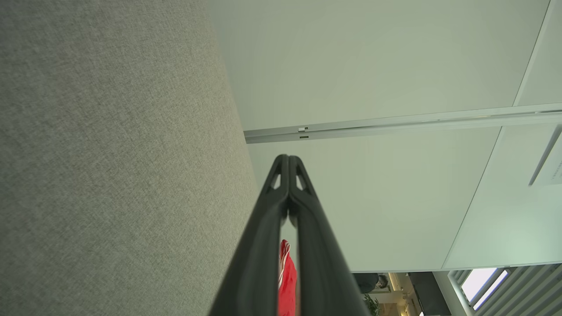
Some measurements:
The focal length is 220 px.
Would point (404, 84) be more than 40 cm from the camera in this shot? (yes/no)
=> Yes.
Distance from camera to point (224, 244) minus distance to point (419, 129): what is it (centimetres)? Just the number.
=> -47.5
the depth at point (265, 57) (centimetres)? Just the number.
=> 68.0
